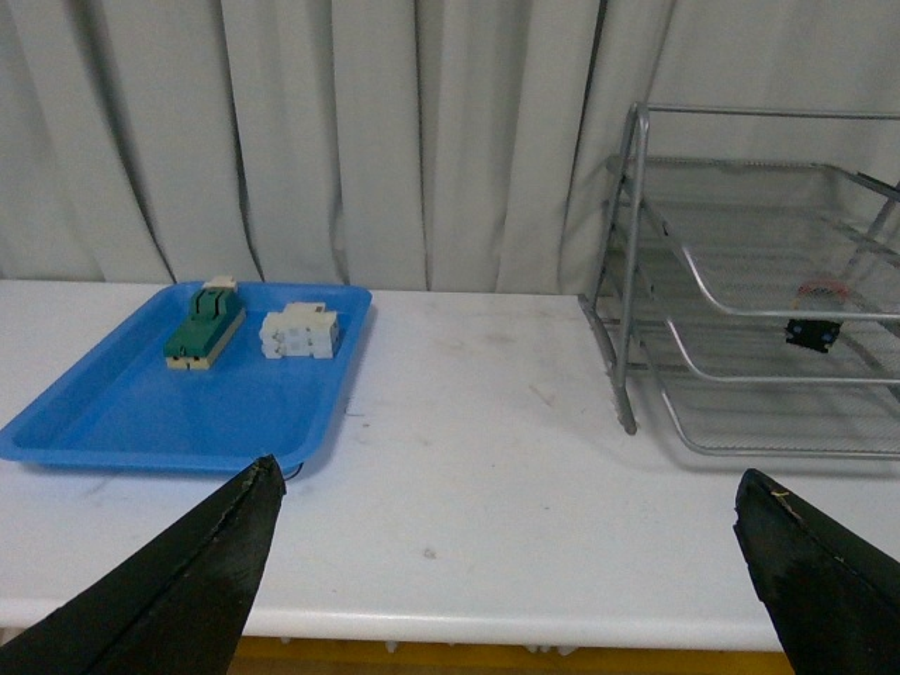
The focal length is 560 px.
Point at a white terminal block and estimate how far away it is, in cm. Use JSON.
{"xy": [304, 329], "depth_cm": 60.3}
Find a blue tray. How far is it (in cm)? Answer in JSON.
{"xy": [123, 411], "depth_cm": 53.6}
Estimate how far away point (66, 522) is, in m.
0.423
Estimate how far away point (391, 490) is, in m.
0.455
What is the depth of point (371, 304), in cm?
73.9
